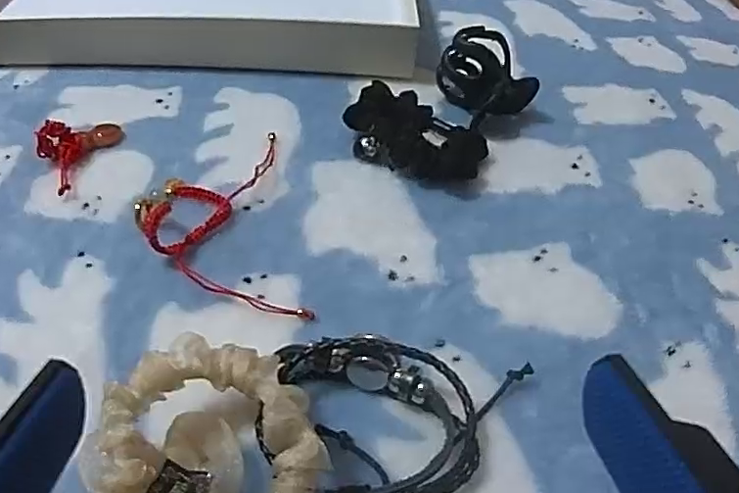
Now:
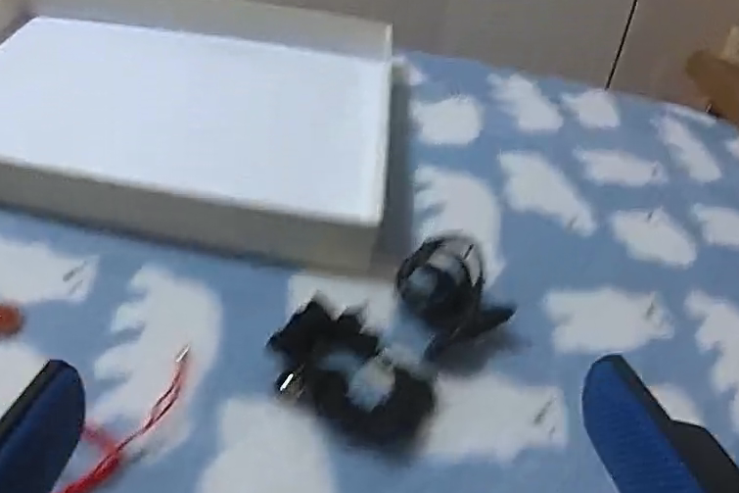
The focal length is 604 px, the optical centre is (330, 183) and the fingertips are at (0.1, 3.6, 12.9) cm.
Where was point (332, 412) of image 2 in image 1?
[403, 165]
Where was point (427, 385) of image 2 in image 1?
[477, 137]
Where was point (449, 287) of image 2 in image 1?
[484, 64]
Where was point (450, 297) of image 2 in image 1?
[485, 75]
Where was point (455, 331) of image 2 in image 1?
[493, 100]
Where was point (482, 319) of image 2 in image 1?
[513, 90]
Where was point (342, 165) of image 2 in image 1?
out of view
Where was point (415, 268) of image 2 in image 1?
[451, 57]
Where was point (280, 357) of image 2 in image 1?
[353, 127]
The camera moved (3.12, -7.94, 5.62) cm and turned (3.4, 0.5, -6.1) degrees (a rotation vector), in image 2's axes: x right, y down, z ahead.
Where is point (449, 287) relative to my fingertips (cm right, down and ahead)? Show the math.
In image 1: (484, 64)
Lens distortion: small
Corrected for the turn = (484, 64) rotated by (-3.4, -0.5, 6.1) degrees = (487, 117)
Shift in y = 117 - 287 = -170 px
Pixels from centre = 117 - 183 = -66 px
Depth = (focal length * move down - pixels from centre * move ahead) / shift = (604 * (-7.94) - (-66) * 5.62) / (-170) = (-4795.76 - (-370.92)) / (-170) = -4424.84 / (-170) = 26.0 cm
Right of the camera ~ 5.3 cm
Down from the camera ~ 4.6 cm
From the fingertips = (right, down, depth) - fingertips = (5.3, 4.6, 26.0) - (0.1, 3.6, 12.9) = (5.2, 1.0, 13.1) cm
Would closing now pinch that exact spot? no
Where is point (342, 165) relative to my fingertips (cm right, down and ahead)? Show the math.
In image 1: out of view, so can't triangulate
Depth ~ 36.1 cm
Right of the camera = (x - centre x) * depth / focal length = (342 - 330) * 36.1 / 604 = 0.7 cm
Down from the camera = (y - centre y) * depth / focal length = (165 - 183) * 36.1 / 604 = -1.1 cm
From the fingertips = (right, down, depth) - fingertips = (0.7, -1.1, 36.1) - (0.1, 3.6, 12.9) = (0.6, -4.7, 23.2) cm
Would closing now pinch that exact spot? no
